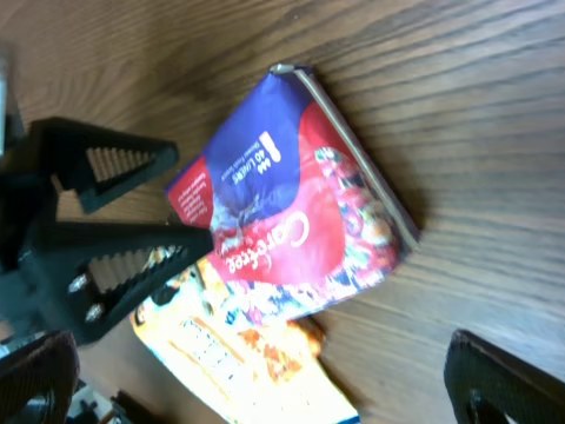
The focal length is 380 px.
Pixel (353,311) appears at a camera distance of 272 mm.
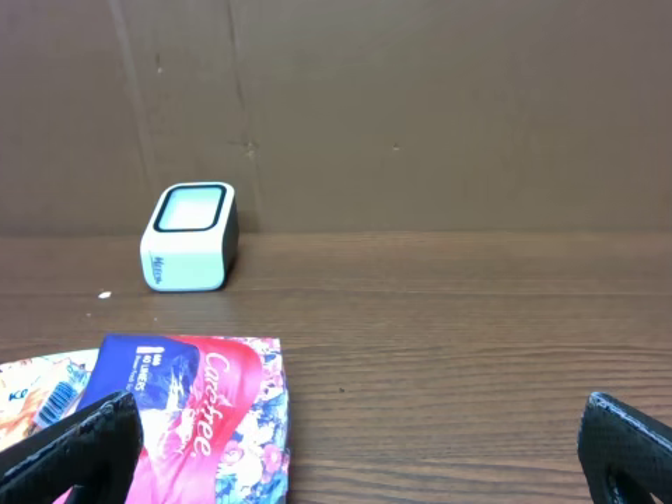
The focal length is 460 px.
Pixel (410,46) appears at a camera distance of 529 mm.
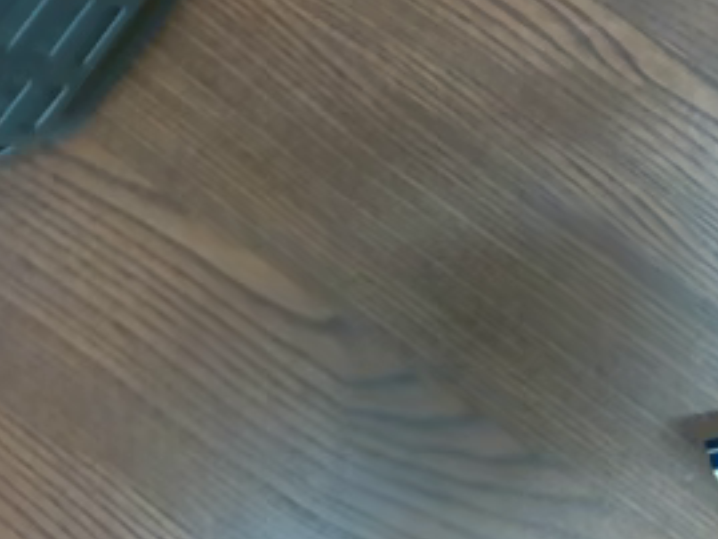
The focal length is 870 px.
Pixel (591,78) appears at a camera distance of 336 mm.
